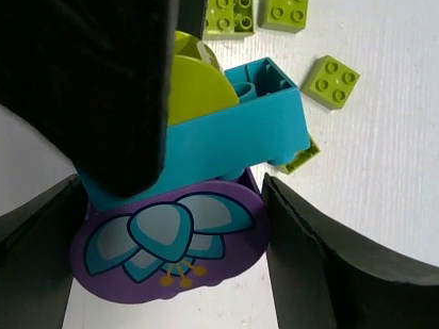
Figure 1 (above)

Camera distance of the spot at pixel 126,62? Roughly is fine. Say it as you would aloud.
seventy-five millimetres
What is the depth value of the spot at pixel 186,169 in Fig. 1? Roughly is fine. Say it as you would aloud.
one hundred sixteen millimetres
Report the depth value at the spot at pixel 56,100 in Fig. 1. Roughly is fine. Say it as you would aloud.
eighty-one millimetres
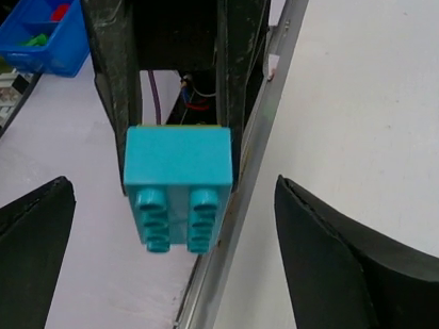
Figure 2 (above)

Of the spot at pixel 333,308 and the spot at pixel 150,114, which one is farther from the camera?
the spot at pixel 150,114
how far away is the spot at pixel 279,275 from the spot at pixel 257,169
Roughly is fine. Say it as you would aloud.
one hundred twenty-nine millimetres
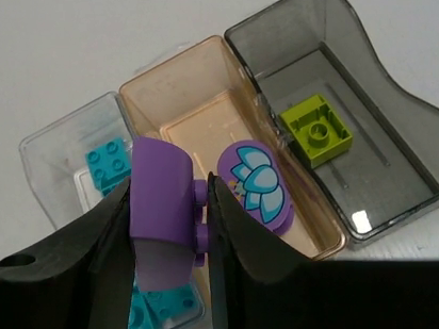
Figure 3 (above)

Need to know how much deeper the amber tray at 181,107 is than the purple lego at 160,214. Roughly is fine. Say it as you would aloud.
two hundred ten millimetres
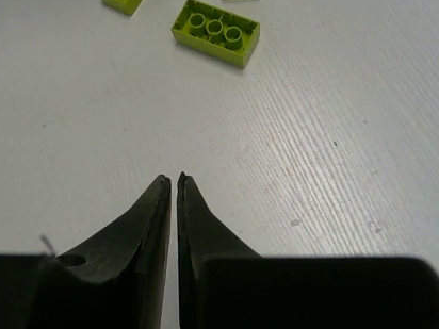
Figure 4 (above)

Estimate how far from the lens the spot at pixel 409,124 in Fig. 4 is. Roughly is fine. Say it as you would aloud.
three hundred fourteen millimetres
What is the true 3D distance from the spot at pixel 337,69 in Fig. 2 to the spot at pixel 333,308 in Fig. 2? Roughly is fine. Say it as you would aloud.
four hundred seventy-five millimetres
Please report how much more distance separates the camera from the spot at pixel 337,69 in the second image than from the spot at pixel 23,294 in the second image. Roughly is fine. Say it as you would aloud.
four hundred twenty-four millimetres
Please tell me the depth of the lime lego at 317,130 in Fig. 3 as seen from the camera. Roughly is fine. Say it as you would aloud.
two hundred ninety-three millimetres
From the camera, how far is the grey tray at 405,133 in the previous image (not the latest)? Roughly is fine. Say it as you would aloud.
two hundred eighty-nine millimetres
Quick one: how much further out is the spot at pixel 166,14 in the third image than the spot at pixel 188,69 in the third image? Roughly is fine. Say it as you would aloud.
eighty-eight millimetres
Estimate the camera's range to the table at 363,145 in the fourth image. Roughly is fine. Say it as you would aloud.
three hundred fourteen millimetres
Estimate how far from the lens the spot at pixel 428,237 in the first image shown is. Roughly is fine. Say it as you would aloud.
three hundred seventy-six millimetres
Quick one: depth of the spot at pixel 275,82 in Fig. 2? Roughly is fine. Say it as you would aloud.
five hundred sixty millimetres
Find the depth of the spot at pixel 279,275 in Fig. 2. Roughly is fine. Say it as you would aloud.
four hundred twenty-six millimetres
